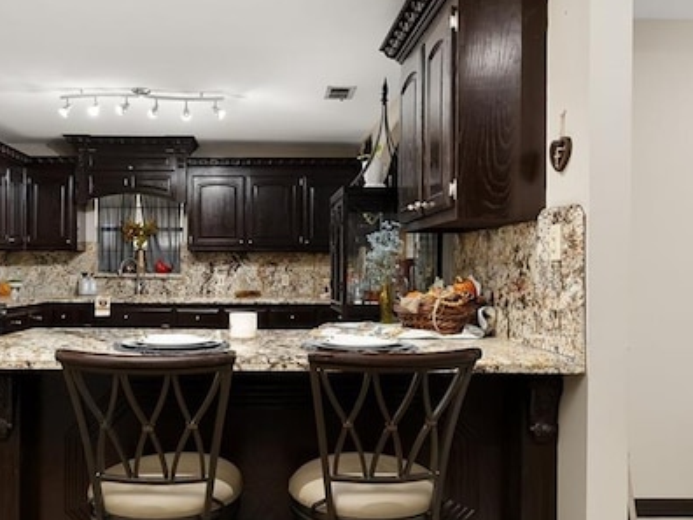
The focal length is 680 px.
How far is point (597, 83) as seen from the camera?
212 cm

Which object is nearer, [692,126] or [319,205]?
[692,126]

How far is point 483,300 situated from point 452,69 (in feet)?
3.25

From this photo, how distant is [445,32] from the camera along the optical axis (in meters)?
2.58

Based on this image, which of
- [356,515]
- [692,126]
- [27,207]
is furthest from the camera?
[27,207]

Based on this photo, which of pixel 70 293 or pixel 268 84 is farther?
pixel 70 293

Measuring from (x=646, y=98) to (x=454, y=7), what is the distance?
1553 mm

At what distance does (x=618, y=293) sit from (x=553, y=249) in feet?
0.84

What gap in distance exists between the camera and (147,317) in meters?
6.19

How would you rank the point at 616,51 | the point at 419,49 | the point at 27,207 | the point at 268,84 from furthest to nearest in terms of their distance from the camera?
the point at 27,207
the point at 268,84
the point at 419,49
the point at 616,51

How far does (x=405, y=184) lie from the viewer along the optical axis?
11.0 ft

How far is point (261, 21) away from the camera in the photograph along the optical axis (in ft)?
11.8

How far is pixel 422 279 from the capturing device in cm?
383

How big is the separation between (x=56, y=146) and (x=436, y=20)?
5027 millimetres

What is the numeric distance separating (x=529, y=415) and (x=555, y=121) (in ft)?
3.18

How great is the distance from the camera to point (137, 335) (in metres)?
2.55

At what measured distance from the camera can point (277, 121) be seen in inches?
229

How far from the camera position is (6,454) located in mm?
2030

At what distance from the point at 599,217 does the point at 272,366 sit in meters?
1.06

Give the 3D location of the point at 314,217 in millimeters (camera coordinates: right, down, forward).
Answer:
(-324, -402, 6566)

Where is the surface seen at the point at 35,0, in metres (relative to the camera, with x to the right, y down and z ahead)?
(-1.51, -1.26, 3.21)

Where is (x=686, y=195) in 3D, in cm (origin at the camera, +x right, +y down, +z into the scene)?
(168, -32, 360)
